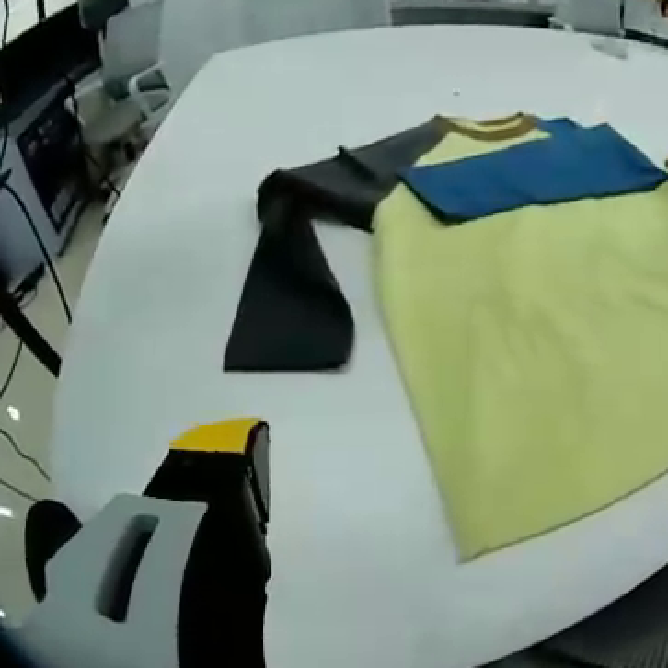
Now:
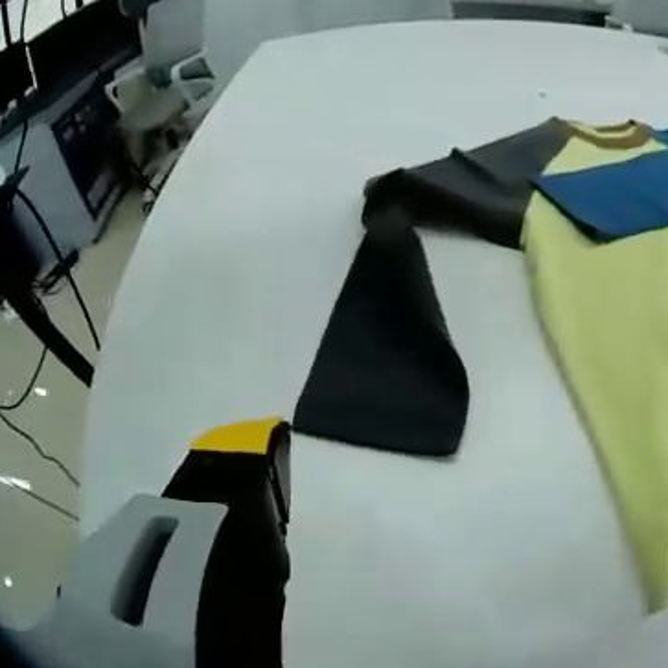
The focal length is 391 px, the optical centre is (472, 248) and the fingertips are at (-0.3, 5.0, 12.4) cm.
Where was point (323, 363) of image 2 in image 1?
[238, 332]
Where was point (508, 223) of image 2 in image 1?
[366, 211]
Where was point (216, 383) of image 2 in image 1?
[154, 365]
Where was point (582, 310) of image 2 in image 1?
[420, 286]
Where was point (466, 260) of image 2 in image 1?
[351, 241]
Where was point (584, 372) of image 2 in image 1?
[412, 346]
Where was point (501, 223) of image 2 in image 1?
[362, 211]
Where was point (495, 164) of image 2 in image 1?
[375, 161]
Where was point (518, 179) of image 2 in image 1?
[388, 172]
